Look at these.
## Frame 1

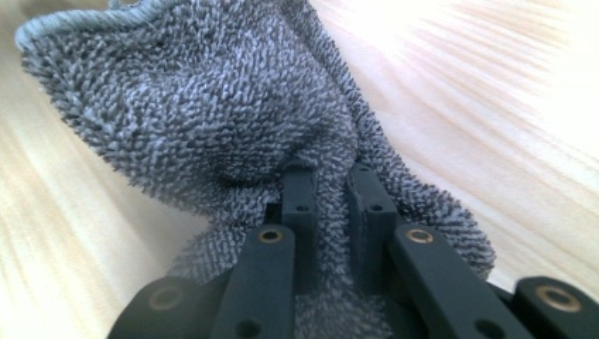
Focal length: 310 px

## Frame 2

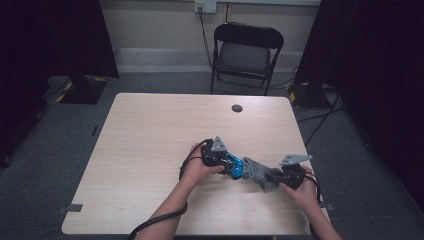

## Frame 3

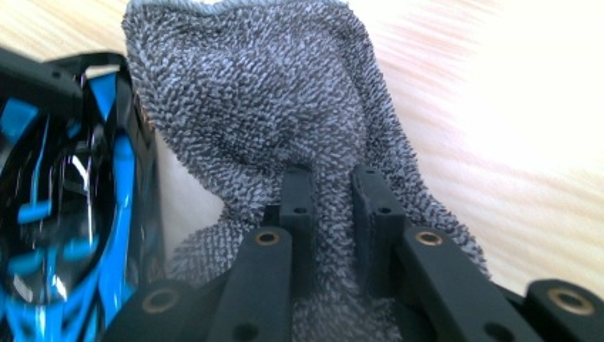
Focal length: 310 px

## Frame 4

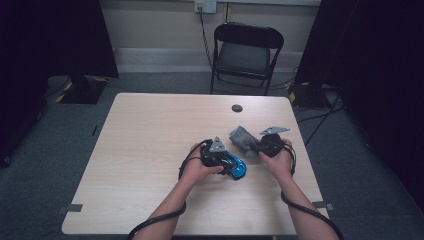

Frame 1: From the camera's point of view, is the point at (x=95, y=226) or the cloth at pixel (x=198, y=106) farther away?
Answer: the point at (x=95, y=226)
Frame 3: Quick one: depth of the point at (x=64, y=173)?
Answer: approximately 12.5 cm
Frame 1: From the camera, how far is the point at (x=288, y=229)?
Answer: approximately 6.9 cm
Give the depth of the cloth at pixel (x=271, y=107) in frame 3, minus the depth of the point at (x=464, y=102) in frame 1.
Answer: -4.8 cm
